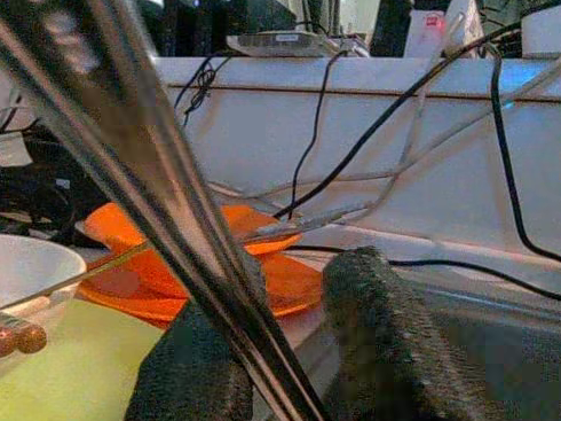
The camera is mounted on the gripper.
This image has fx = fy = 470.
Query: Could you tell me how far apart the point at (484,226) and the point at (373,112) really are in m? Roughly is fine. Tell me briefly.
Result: 0.17 meters or so.
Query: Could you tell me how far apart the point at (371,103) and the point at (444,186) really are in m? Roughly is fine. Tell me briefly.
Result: 0.12 meters or so.
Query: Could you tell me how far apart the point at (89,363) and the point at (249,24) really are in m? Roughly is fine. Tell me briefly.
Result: 0.52 meters or so.
